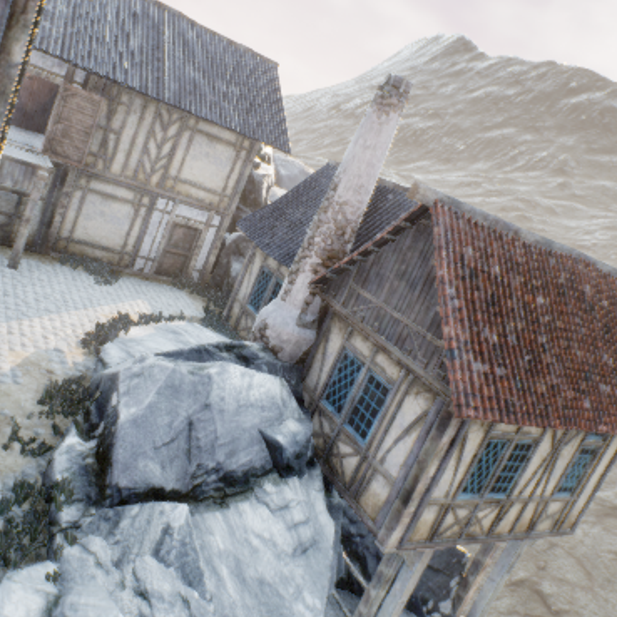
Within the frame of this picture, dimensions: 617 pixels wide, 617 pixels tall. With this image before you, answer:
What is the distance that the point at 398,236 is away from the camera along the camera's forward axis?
10.8 m

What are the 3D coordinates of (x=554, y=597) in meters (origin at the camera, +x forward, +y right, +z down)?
(25.87, 10.46, 12.33)

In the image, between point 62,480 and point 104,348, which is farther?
point 104,348

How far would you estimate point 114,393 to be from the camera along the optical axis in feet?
30.1

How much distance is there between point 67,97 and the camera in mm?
14392

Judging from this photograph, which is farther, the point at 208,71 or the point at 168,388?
the point at 208,71

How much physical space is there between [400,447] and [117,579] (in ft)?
17.4

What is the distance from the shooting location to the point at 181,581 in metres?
7.03

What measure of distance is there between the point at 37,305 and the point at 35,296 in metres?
0.51

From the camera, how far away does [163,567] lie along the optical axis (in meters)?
7.09

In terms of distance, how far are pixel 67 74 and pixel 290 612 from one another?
46.9 ft

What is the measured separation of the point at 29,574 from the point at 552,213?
7888cm

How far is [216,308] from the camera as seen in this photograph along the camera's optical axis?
18385mm

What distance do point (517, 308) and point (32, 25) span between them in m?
9.39

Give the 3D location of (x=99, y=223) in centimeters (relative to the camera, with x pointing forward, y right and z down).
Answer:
(1666, -685, -283)

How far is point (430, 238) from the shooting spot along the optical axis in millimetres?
10138

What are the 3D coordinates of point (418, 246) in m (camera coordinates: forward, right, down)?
(10.32, 2.04, -1.23)

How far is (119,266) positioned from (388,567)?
12.0m

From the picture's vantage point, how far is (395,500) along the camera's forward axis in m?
10.1

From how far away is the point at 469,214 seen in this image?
10437 mm

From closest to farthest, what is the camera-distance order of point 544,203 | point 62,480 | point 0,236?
point 62,480 → point 0,236 → point 544,203

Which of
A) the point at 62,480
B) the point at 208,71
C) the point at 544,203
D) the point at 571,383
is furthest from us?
the point at 544,203

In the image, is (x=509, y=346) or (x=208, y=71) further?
(x=208, y=71)
